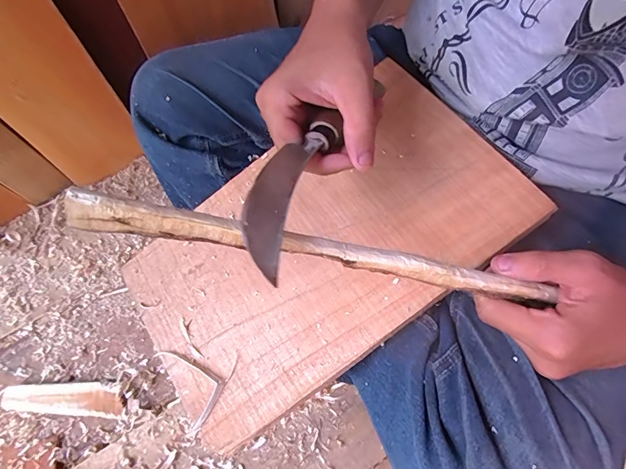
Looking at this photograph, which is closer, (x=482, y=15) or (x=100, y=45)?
(x=482, y=15)

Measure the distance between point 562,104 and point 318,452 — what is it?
1.353ft

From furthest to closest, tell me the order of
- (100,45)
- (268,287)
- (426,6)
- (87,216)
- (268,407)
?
(100,45) → (426,6) → (268,287) → (268,407) → (87,216)

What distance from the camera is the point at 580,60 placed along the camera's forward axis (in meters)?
0.26

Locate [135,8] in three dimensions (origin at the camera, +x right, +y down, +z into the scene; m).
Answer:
(-0.184, -0.236, 0.406)

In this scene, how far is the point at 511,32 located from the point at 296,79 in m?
0.16

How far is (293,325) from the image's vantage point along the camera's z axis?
1.013ft

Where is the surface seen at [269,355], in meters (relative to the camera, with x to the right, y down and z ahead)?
(-0.035, 0.096, 0.306)

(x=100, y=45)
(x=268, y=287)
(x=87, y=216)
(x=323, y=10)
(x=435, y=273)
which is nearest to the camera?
(x=87, y=216)

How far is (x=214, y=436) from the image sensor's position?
0.980 ft

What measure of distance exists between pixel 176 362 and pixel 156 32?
0.35m

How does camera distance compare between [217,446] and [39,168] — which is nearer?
[217,446]

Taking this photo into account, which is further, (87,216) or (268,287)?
(268,287)

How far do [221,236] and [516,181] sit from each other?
0.23 m

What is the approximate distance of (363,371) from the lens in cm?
30.5

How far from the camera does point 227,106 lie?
0.37 metres

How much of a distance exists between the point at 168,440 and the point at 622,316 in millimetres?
448

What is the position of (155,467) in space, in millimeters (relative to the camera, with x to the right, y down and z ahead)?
(-176, 261, 429)

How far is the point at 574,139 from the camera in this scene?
0.29 metres

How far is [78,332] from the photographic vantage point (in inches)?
19.21

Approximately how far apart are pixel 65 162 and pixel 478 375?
20.72 inches

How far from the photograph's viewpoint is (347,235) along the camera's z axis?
1.048ft

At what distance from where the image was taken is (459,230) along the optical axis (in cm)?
29.6
